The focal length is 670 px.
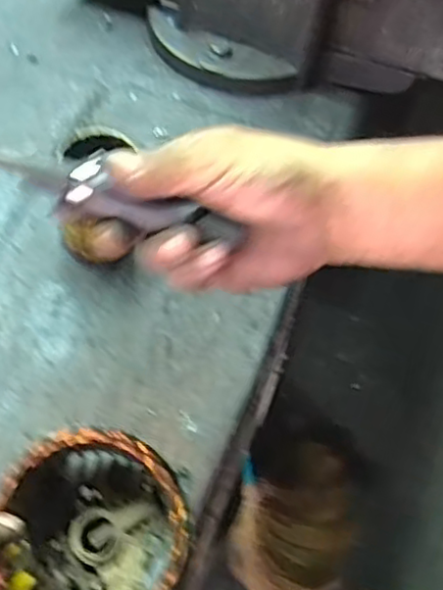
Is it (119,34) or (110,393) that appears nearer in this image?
(110,393)

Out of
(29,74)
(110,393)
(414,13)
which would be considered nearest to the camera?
(110,393)

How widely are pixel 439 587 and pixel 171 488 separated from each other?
109.0 centimetres

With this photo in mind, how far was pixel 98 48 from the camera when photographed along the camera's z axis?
0.845 meters

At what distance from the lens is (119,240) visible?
1.204 feet

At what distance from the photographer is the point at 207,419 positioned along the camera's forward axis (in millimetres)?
595

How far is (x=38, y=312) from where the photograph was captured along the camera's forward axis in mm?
627

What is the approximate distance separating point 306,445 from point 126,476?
3.357ft

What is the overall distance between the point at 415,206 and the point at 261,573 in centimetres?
107.9

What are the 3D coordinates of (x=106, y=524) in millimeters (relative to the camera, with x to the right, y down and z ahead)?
(-83, 163, 495)

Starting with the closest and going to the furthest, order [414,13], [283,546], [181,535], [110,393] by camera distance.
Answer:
1. [181,535]
2. [110,393]
3. [414,13]
4. [283,546]

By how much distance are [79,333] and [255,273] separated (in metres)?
0.289

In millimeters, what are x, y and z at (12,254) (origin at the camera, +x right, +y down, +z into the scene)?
(-209, -41, 656)

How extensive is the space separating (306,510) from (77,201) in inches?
45.50

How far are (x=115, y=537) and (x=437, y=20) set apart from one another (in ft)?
2.005

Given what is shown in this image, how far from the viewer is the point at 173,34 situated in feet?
2.691

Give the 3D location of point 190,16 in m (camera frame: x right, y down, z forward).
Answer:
(-0.038, -0.349, 0.807)

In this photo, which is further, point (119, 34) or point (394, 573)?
point (394, 573)

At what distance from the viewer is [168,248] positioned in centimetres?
35.4

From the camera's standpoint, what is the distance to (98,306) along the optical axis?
0.641 m

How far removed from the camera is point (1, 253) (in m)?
0.655

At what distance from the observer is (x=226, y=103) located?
80.2 centimetres

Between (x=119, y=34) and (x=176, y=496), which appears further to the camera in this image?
(x=119, y=34)
